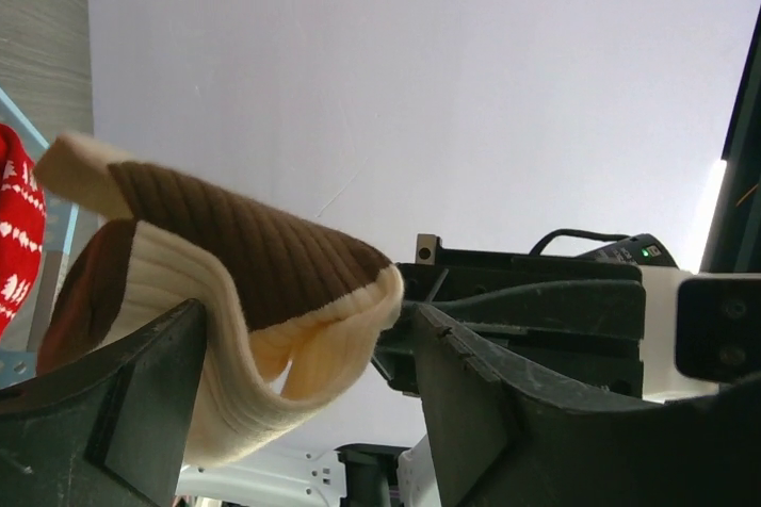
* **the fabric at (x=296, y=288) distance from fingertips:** 0.013 metres
